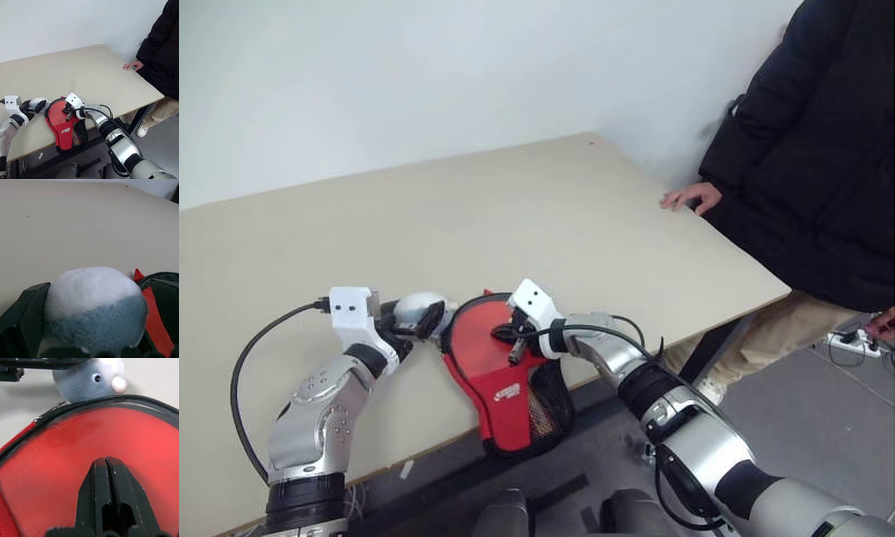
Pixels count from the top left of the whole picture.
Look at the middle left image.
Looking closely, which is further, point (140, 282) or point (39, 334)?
point (140, 282)

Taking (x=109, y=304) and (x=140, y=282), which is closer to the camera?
(x=109, y=304)

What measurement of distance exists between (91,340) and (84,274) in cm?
3.7

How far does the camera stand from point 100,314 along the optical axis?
7.5 centimetres

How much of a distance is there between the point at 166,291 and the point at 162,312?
1.4cm

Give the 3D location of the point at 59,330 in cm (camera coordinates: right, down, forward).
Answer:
(-1.6, 3.3, 7.6)

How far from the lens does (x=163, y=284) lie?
3.46 inches

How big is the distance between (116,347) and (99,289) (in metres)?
0.03

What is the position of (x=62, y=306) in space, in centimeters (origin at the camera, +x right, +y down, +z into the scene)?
(-1.4, 2.1, 7.9)

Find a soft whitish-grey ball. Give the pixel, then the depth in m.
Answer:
(93,302), 0.077 m

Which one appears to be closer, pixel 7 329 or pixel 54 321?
pixel 7 329

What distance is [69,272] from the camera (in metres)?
0.10

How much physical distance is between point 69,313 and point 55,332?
1.3 centimetres

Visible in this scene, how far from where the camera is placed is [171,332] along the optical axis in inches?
3.12

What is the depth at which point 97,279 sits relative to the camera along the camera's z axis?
85mm

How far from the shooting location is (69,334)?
7.4 centimetres

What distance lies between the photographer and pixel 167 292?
3.28 inches

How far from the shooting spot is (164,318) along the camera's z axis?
8.6 centimetres
